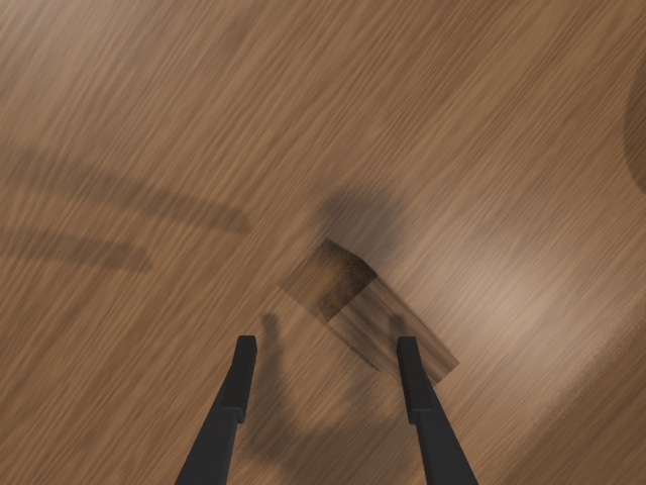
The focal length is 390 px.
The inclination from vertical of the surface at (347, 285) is 0°.
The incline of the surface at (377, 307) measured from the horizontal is 0°.
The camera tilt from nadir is 26°.
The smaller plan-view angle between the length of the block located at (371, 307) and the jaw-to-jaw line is 49°.
